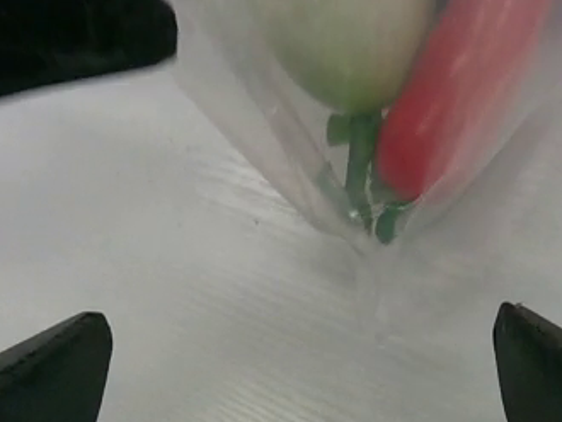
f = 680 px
<question>How much space is there between your fingertips and the red chili? Roughly is fine.</question>
<answer>8 cm</answer>
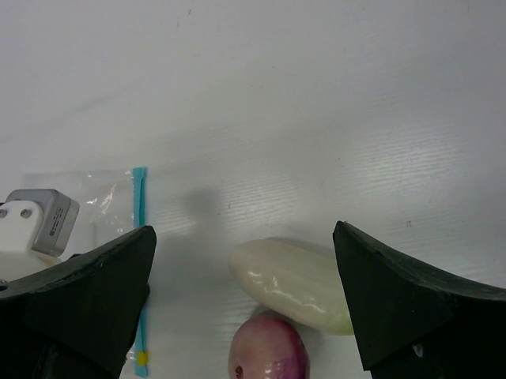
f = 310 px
<question>How much space is there between your fingertips and the white radish at (x=294, y=280)? Roughly is fine.</question>
<answer>11 cm</answer>
